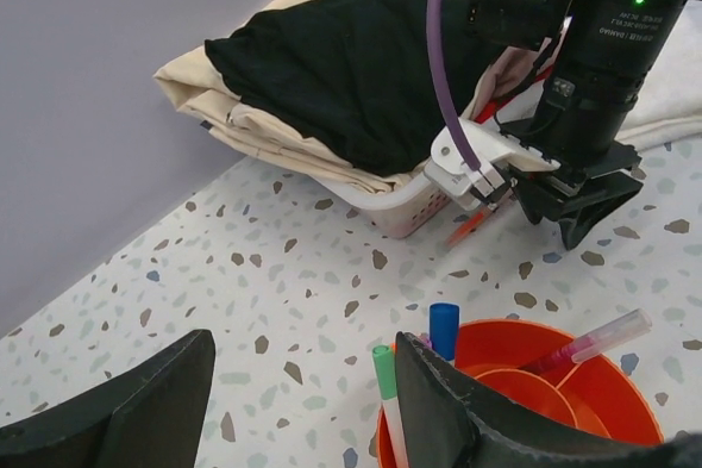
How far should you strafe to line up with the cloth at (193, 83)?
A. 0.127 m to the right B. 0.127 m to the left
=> B
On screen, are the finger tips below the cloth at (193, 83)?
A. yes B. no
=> A
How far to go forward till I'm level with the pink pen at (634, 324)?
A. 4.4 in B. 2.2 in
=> B
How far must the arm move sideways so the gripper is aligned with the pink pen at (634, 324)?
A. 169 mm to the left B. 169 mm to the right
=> B
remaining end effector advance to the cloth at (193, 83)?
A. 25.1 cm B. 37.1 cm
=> B
